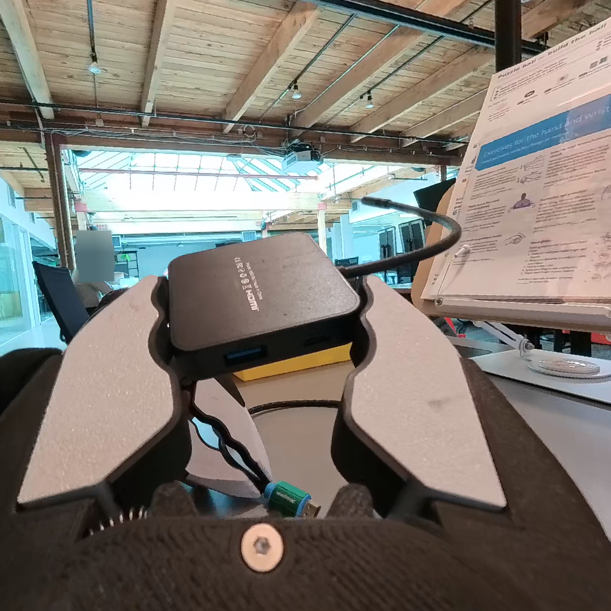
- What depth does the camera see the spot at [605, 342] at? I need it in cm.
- 263.8 cm
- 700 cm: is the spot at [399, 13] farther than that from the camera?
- No
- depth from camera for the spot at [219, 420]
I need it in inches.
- 10.2 in
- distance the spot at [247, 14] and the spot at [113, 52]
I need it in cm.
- 153.3 cm
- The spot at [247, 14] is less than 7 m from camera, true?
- Yes
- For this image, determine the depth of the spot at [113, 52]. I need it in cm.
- 360.2 cm
